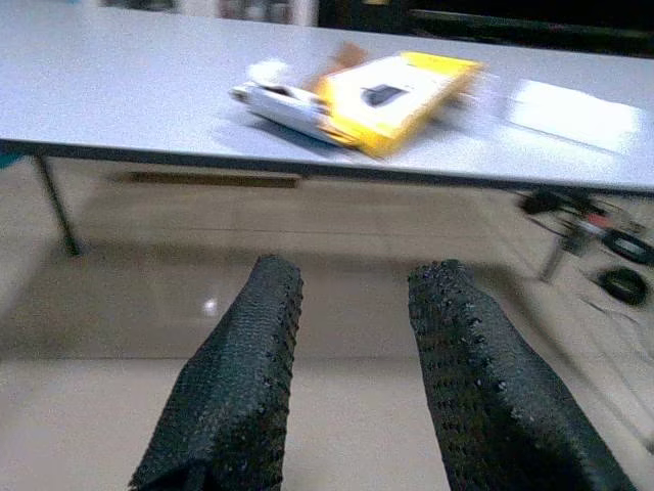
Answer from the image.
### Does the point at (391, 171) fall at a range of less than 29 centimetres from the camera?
no

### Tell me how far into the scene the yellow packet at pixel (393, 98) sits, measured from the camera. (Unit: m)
approximately 0.445 metres

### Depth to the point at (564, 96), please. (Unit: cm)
approximately 53.4 centimetres

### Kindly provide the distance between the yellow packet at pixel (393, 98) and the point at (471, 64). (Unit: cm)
approximately 10.8 centimetres

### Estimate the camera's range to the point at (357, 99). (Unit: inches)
approximately 17.3 inches

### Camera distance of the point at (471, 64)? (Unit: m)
approximately 0.470 metres

